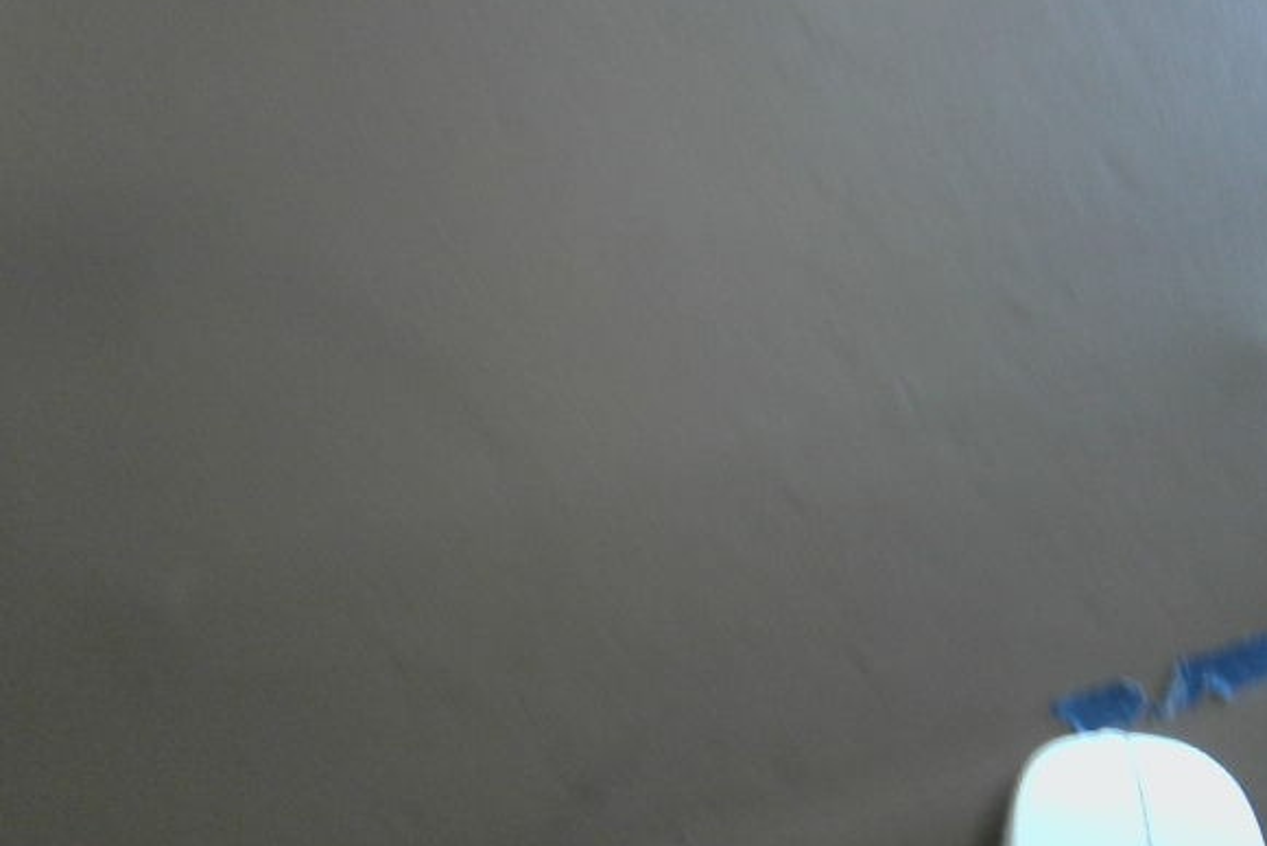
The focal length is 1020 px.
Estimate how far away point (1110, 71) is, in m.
0.24
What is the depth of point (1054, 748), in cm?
20.9
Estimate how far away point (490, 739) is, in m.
0.21
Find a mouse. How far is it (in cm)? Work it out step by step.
Location: (1108, 788)
Edges: (1016, 789), (1241, 789)
Apparent size = 1241 - 1016 = 225 px
Real size ≈ 4.7 cm
Distance = focal length · real size / apparent size = 1020 · 4.7 / 225 = 21.3 cm
